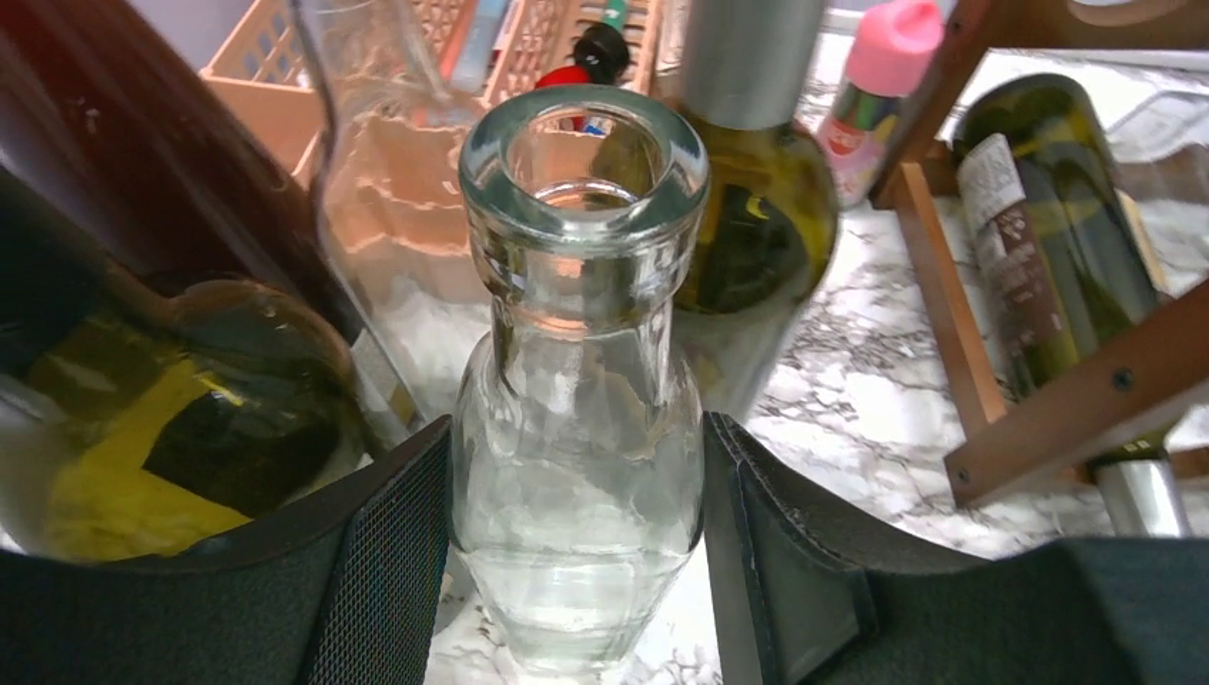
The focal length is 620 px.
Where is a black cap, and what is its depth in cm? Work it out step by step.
Pixel: (602, 50)
Edge pixels: (581, 37), (624, 71)
Apparent size = √((624 - 581)² + (71 - 37)²) = 55 px
Real size ≈ 3.8 cm
Depth = focal length × real size / apparent size = 620 × 3.8 / 55 = 42.8 cm
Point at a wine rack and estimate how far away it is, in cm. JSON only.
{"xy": [1135, 386], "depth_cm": 21.4}
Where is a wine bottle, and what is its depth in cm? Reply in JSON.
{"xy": [183, 417], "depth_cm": 11.3}
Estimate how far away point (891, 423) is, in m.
0.342
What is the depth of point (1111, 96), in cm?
48.6
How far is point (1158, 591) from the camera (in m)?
0.032
